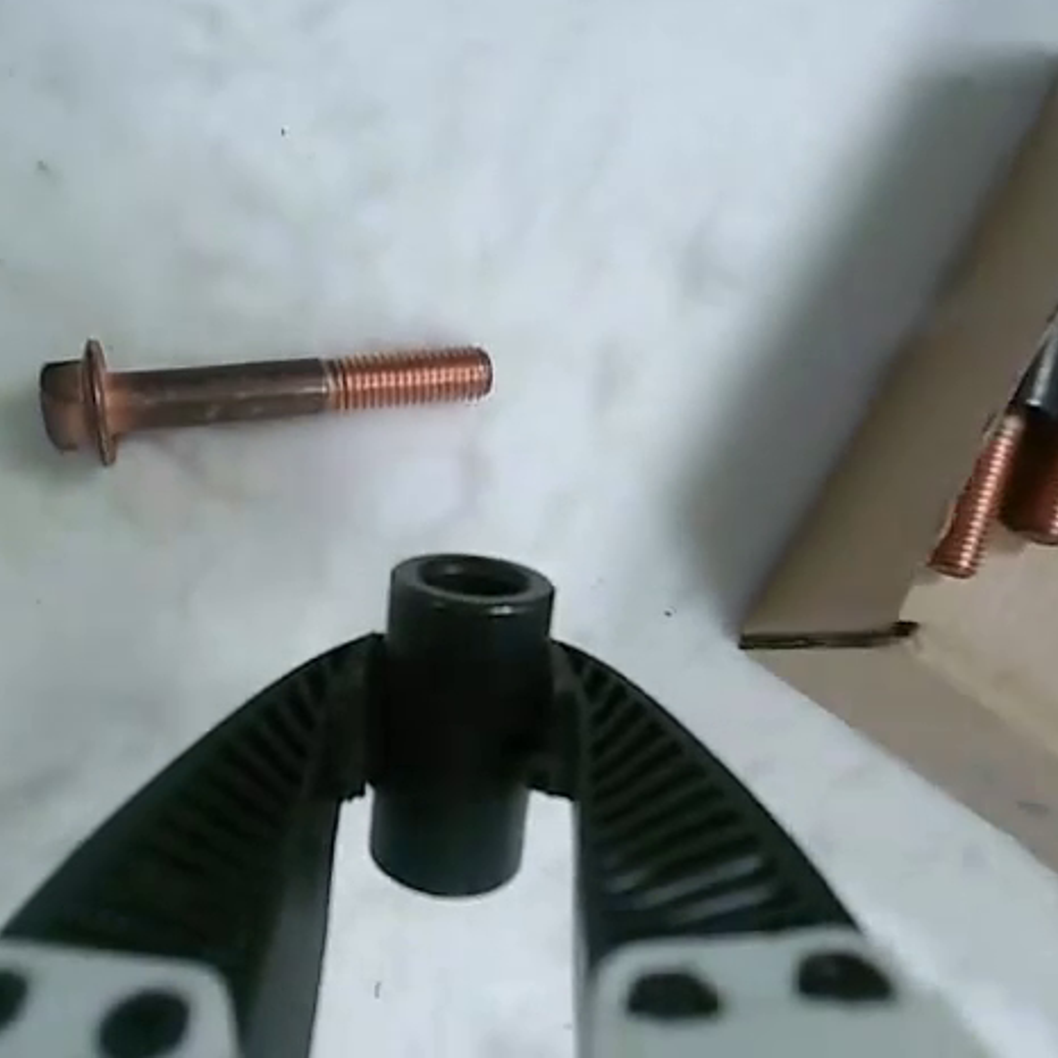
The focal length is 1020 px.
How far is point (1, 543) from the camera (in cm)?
16.8
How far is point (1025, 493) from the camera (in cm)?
19.1
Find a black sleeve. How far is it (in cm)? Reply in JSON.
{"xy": [459, 720], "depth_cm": 11.9}
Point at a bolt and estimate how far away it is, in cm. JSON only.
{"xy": [262, 387], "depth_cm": 17.0}
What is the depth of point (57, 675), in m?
0.17
